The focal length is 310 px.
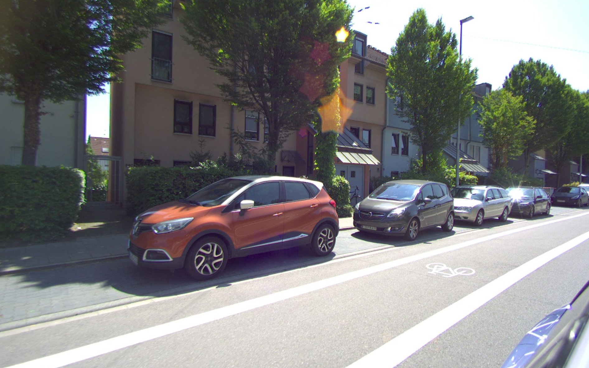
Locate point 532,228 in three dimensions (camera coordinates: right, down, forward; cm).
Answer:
(850, 151, 1118)

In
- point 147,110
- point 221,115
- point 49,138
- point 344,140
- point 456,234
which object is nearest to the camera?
point 456,234

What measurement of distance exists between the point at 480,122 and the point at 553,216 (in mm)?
11173

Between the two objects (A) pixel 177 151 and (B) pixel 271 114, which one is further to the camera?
(A) pixel 177 151

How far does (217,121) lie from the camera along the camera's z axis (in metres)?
14.9

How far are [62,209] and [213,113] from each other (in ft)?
30.4

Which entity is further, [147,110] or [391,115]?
[391,115]

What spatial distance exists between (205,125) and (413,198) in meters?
10.2

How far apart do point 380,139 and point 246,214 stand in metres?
18.0

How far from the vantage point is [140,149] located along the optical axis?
42.9ft

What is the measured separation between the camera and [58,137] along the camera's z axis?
11.3 m

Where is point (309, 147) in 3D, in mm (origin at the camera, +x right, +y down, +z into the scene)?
(802, -1906, 16761)

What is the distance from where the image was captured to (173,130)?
13.8 meters

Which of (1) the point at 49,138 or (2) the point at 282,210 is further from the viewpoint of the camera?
(1) the point at 49,138

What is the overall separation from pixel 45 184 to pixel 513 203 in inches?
717

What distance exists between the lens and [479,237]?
9.05 metres

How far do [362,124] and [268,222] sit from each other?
1643 cm

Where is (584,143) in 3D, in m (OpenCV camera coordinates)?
(31.30, -4.23, 33.81)

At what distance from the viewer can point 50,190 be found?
629cm

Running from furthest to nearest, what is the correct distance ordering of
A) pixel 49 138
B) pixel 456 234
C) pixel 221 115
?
pixel 221 115 > pixel 49 138 > pixel 456 234

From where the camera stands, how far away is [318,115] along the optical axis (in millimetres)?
11682

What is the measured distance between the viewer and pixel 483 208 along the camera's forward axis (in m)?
12.0

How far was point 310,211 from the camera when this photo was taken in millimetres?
6123
